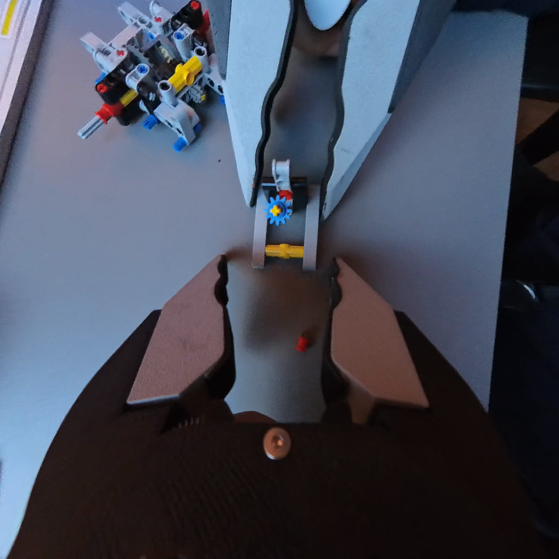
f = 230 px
- Can you tell how far the point at (456, 31) is from the camera? Use millimeters.
- about 183 mm
- The point at (339, 52) — depth? Use millimeters.
- about 105 mm
- The point at (525, 484) closer than 100 mm to the lens? Answer yes or no.
- no
- The point at (548, 524) is less than 500 mm from camera, true? Answer yes or no.
- yes
- camera distance: the point at (371, 86) less than the point at (496, 184)? Answer yes or no.
- yes
- Depth to the point at (4, 211), please. Use millimeters.
- about 149 mm
- The point at (339, 52) to the point at (456, 31), how far? Use millimeters.
- about 164 mm
